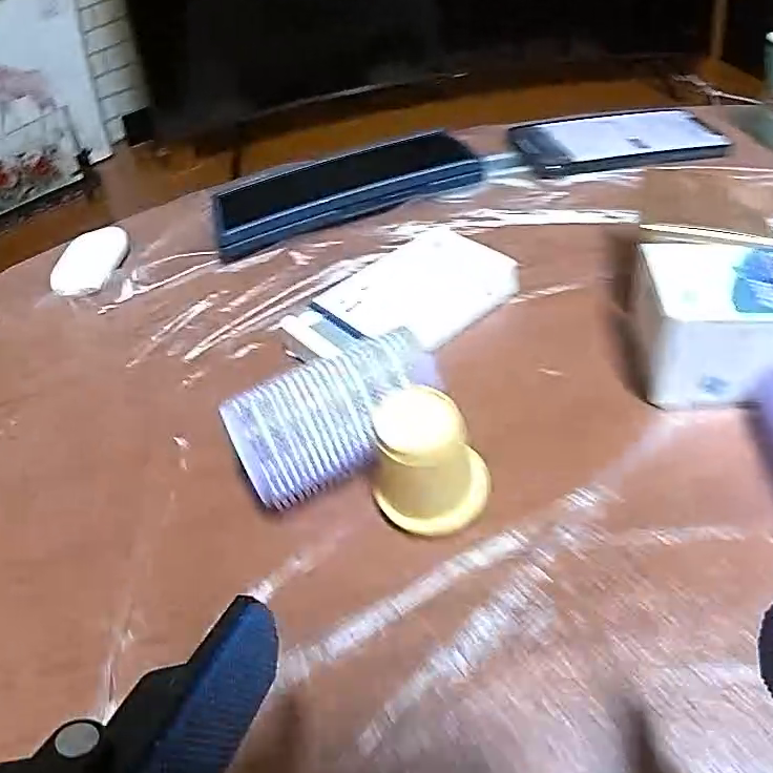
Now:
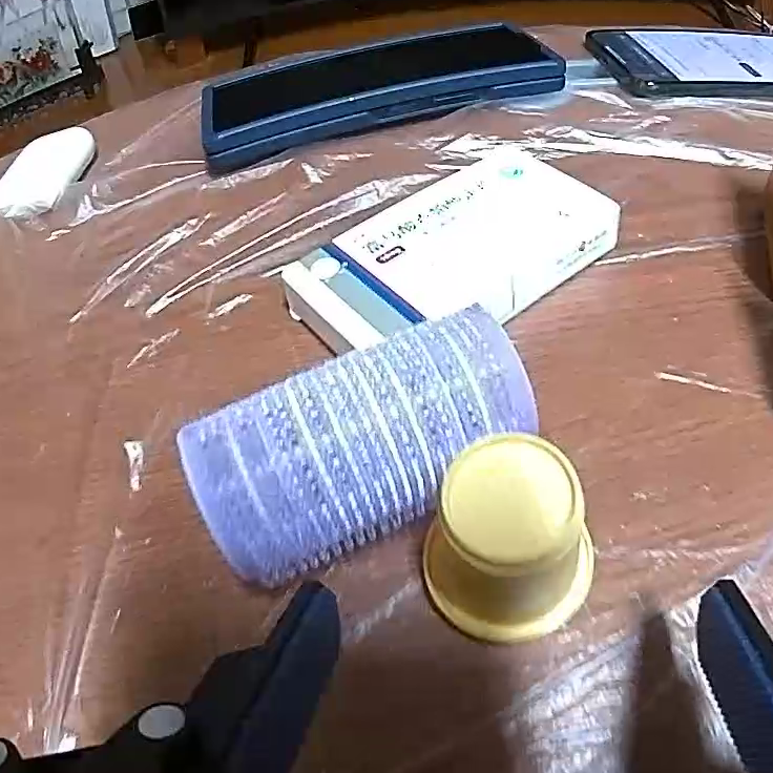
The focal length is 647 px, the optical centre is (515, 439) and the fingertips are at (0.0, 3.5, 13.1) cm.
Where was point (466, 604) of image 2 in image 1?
[399, 505]
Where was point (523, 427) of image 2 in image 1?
[431, 395]
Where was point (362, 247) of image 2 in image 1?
[336, 303]
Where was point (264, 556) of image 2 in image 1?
[276, 484]
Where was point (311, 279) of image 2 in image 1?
[301, 326]
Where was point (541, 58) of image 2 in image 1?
[465, 157]
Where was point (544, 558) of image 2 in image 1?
[443, 454]
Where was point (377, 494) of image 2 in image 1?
[344, 438]
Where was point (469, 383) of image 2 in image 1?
[397, 368]
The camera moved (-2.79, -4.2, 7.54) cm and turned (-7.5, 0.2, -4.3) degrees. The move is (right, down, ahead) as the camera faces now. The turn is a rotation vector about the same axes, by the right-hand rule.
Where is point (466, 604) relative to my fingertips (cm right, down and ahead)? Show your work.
Same point in image 1: (399, 505)
Lens distortion: small
Corrected for the turn = (399, 505) rotated by (7.5, -0.2, 4.3) degrees = (396, 411)
Parallax in y = 411 - 604 = -193 px
Pixels from centre = 411 - 439 = -28 px
Depth = (focal length × move down - pixels from centre × move ahead) / parallax = (647 × (-4.2) - (-28) × 7.54) / (-193) = (-2717.4 - (-211.12)) / (-193) = -2506.28 / (-193) = 13.0 cm
Right of the camera = (x - centre x) × depth / focal length = (466 - 515) × 13.0 / 647 = -1.0 cm
Down from the camera = (y - centre y) × depth / focal length = (604 - 439) × 13.0 / 647 = 3.3 cm
From the fingertips = (right, down, depth) - fingertips = (-1.0, 3.3, 13.0) - (0.0, 3.5, 13.1) = (-1.0, -0.2, -0.1) cm
Would the fingertips close on that exact spot? yes
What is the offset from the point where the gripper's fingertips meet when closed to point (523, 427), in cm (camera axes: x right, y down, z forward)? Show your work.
Same point in image 1: (431, 395)
Lens distortion: small
Corrected for the turn = (431, 395) rotated by (7.5, -0.2, 4.3) degrees = (434, 302)
Parallax in y = 302 - 427 = -125 px
Pixels from centre = 302 - 439 = -137 px
Depth = (focal length × move down - pixels from centre × move ahead) / parallax = (647 × (-4.2) - (-137) × 7.54) / (-125) = (-2717.4 - (-1032.98)) / (-125) = -1684.42 / (-125) = 13.5 cm
Right of the camera = (x - centre x) × depth / focal length = (523 - 515) × 13.5 / 647 = 0.2 cm
Down from the camera = (y - centre y) × depth / focal length = (427 - 439) × 13.5 / 647 = -0.3 cm
From the fingertips = (right, down, depth) - fingertips = (0.2, -0.3, 13.5) - (0.0, 3.5, 13.1) = (0.2, -3.8, 0.4) cm
Would the fingertips close on that exact spot? no
